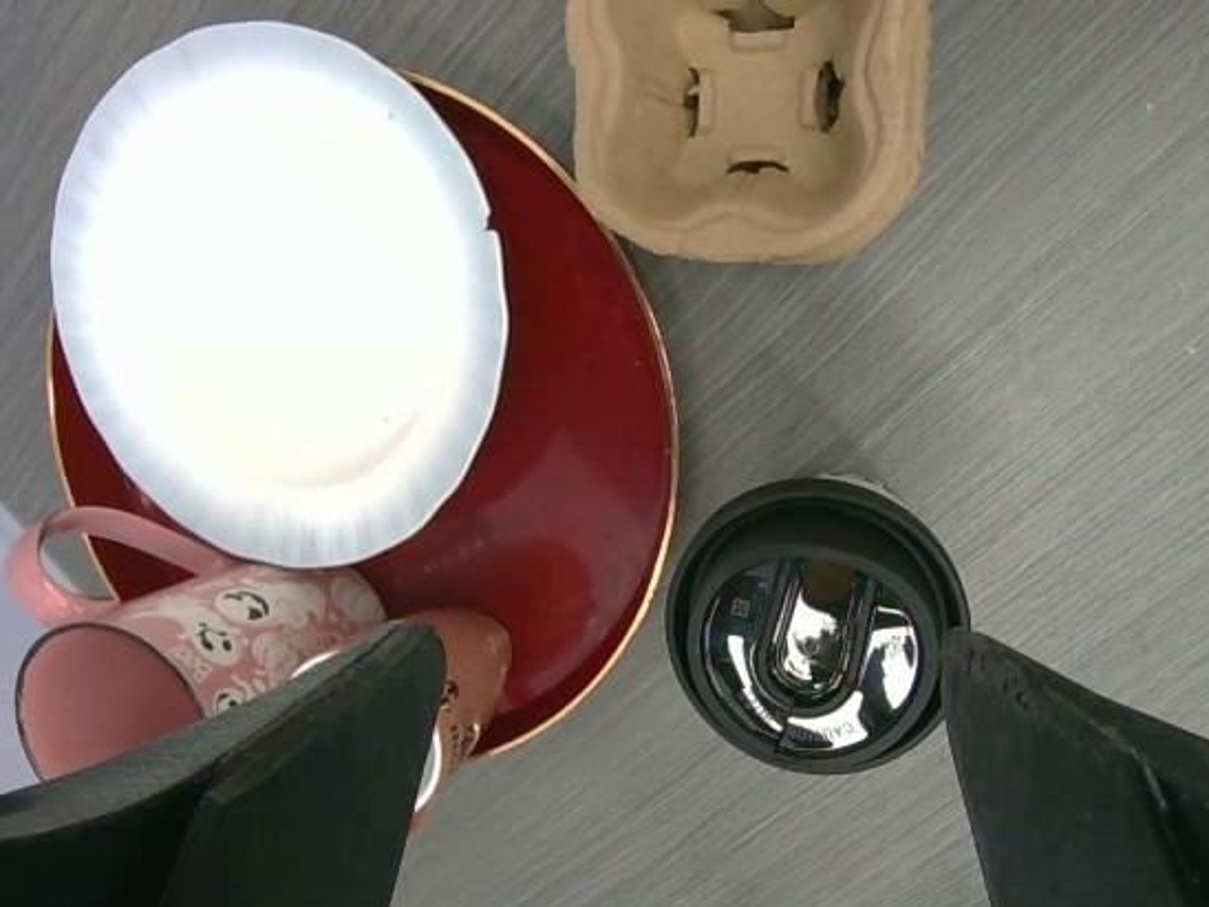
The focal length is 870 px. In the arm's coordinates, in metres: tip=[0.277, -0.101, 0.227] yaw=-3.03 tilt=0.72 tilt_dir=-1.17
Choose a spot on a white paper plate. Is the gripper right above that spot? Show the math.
White paper plate: pixel (279, 287)
Where the gripper would land: (769, 539)
Error right in the image ≈ -0.231 m
Error up in the image ≈ 0.078 m
Image right, in the arm's axes = (cos(yaw), sin(yaw)) = (cos(-3.03), sin(-3.03)) = (-0.994, -0.111)
Image up, in the arm's axes = (-sin(yaw), cos(yaw)) = (0.111, -0.994)
Move = error right × image right + error up × image up = -0.231 × (-0.994, -0.111) + 0.078 × (0.111, -0.994) = (0.238, -0.052) m
Target = tip + move = (0.277, -0.101) + (0.238, -0.052) = (0.515, -0.153) m
Distance to move = √(0.238² + (-0.052)²) = 0.244 m
Lined up (within 0.02 m)? 0.244 ≥ 0.02, so no
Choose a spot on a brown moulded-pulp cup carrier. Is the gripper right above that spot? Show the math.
Brown moulded-pulp cup carrier: pixel (751, 122)
Where the gripper would land: (769, 539)
Error right in the image ≈ -0.023 m
Error up in the image ≈ 0.128 m
Image right, in the arm's axes = (cos(yaw), sin(yaw)) = (cos(-3.03), sin(-3.03)) = (-0.994, -0.111)
Image up, in the arm's axes = (-sin(yaw), cos(yaw)) = (0.111, -0.994)
Move = error right × image right + error up × image up = -0.023 × (-0.994, -0.111) + 0.128 × (0.111, -0.994) = (0.037, -0.125) m
Target = tip + move = (0.277, -0.101) + (0.037, -0.125) = (0.314, -0.226) m
Distance to move = √(0.037² + (-0.125)²) = 0.130 m
Lined up (within 0.02 m)? 0.130 ≥ 0.02, so no
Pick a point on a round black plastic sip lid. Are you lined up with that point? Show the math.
Round black plastic sip lid: pixel (817, 625)
Where the gripper would land: (769, 539)
Error right in the image ≈ 0.013 m
Error up in the image ≈ -0.025 m
Image right, in the arm's axes = (cos(yaw), sin(yaw)) = (cos(-3.03), sin(-3.03)) = (-0.994, -0.111)
Image up, in the arm's axes = (-sin(yaw), cos(yaw)) = (0.111, -0.994)
Move = error right × image right + error up × image up = 0.013 × (-0.994, -0.111) + (-0.025) × (0.111, -0.994) = (-0.016, 0.023) m
Target = tip + move = (0.277, -0.101) + (-0.016, 0.023) = (0.261, -0.078) m
Distance to move = √((-0.016)² + 0.023²) = 0.028 m
Lined up (within 0.02 m)? 0.028 ≥ 0.02, so no
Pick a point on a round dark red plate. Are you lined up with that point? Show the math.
Round dark red plate: pixel (585, 442)
Where the gripper would land: (769, 539)
Error right in the image ≈ -0.098 m
Error up in the image ≈ 0.013 m
Image right, in the arm's axes = (cos(yaw), sin(yaw)) = (cos(-3.03), sin(-3.03)) = (-0.994, -0.111)
Image up, in the arm's axes = (-sin(yaw), cos(yaw)) = (0.111, -0.994)
Move = error right × image right + error up × image up = -0.098 × (-0.994, -0.111) + 0.013 × (0.111, -0.994) = (0.099, -0.002) m
Target = tip + move = (0.277, -0.101) + (0.099, -0.002) = (0.376, -0.103) m
Distance to move = √(0.099² + (-0.002)²) = 0.099 m
Lined up (within 0.02 m)? 0.099 ≥ 0.02, so no
